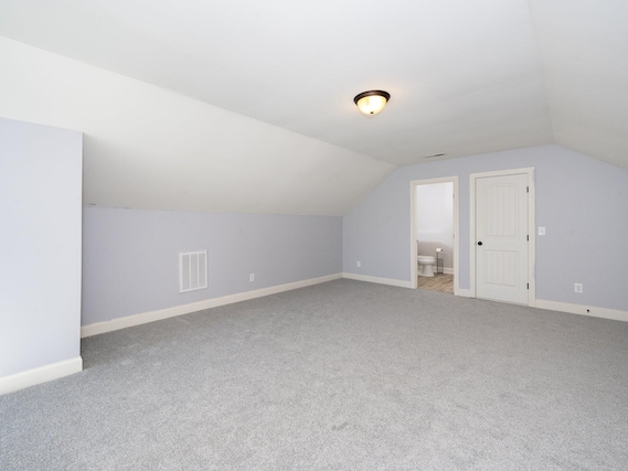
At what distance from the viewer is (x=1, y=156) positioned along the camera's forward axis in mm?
2234

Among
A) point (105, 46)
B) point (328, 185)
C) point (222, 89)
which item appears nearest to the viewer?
point (105, 46)

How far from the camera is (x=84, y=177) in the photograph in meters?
3.06

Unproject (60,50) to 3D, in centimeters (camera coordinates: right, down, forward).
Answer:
(-172, -126, 206)

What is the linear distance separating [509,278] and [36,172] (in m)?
5.89

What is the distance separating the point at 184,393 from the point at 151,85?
248 centimetres

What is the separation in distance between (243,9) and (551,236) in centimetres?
488

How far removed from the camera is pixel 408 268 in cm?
589

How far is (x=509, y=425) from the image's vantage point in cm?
190

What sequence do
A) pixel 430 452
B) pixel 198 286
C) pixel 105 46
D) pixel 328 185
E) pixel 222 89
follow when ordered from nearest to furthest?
1. pixel 430 452
2. pixel 105 46
3. pixel 222 89
4. pixel 198 286
5. pixel 328 185

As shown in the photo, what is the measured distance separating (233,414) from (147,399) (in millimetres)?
664

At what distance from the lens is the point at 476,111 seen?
3220mm

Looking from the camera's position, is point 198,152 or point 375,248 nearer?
point 198,152

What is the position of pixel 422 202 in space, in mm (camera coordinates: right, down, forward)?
(2841, -867, 8108)

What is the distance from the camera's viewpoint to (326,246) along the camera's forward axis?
6539 millimetres

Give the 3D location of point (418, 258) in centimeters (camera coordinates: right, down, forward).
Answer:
(246, 55, 723)

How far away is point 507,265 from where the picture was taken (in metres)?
4.86

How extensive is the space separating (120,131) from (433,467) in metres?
3.43

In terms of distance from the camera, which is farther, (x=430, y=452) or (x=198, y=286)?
(x=198, y=286)

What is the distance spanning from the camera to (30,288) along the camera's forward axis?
92.6 inches

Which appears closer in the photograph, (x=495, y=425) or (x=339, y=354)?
(x=495, y=425)

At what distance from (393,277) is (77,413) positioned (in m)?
5.19

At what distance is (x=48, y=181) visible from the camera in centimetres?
242
